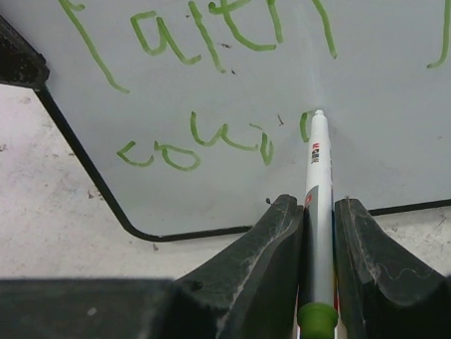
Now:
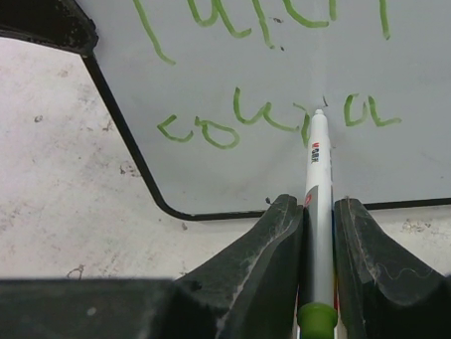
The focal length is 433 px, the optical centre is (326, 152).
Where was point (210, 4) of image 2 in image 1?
[157, 34]
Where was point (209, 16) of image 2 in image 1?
[158, 45]
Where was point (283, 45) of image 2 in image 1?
[234, 69]
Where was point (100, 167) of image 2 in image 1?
[68, 193]
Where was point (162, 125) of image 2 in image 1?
[121, 151]
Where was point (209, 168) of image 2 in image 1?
[173, 190]
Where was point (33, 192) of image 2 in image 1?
[0, 222]
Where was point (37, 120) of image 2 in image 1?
[0, 150]
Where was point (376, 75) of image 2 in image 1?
[328, 92]
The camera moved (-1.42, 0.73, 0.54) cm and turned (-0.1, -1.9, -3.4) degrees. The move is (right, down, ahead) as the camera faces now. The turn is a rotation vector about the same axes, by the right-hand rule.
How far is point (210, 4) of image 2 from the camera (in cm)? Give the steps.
Same point in image 1: (157, 34)
Lens distortion: small
With the camera's turn undone = (157, 34) rotated by (0.1, 1.9, 3.4) degrees = (180, 25)
Parallax in x = 180 - 210 = -30 px
Pixels from centre = 180 - 326 = -146 px
Depth = (focal length · move right - pixels from centre · move ahead) / parallax = (433 · (-1.42) - (-146) · 0.54) / (-30) = (-614.86 - (-78.84)) / (-30) = -536.02 / (-30) = 17.9 cm
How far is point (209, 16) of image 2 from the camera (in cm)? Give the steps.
Same point in image 1: (158, 45)
Lens distortion: small
With the camera's turn undone = (158, 45) rotated by (0.1, 1.9, 3.4) degrees = (181, 36)
Parallax in x = 181 - 209 = -28 px
Pixels from centre = 181 - 326 = -145 px
Depth = (focal length · move right - pixels from centre · move ahead) / parallax = (433 · (-1.42) - (-145) · 0.54) / (-28) = (-614.86 - (-78.3)) / (-28) = -536.56 / (-28) = 19.2 cm
